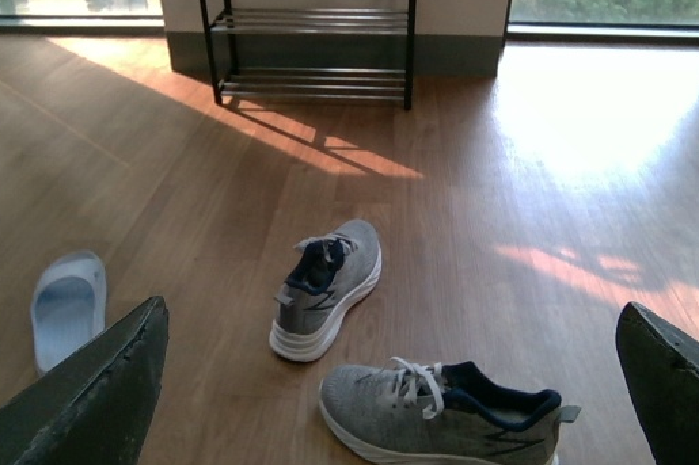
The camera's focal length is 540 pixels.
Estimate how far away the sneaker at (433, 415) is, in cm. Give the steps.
Physical span: about 25.5 cm
Endpoints: (321, 389), (555, 444)
Span in pixels = sqrt((555 - 321)^2 + (444 - 389)^2) = 240 px
Distance = focal length * physical span / span in pixels = 540 * 25.5 / 240 = 57.4 cm
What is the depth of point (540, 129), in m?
1.226
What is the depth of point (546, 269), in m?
0.837
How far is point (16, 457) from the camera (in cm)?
6.2
